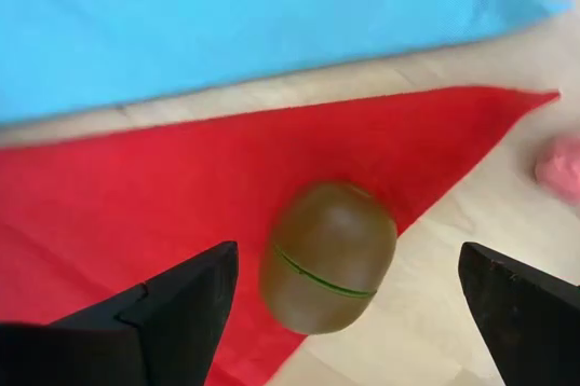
Operator: Robot, how far forward along the gripper's pointing direction is the brown fruit near [327, 257] from your fingertips? Tell me briefly.
Robot: 1.2 centimeters along the approach axis.
Operator: What left-right shift would put the TCP in line with the brown fruit near [327, 257]? Tell me briefly.
Robot: Just about 0.7 centimeters to the left.
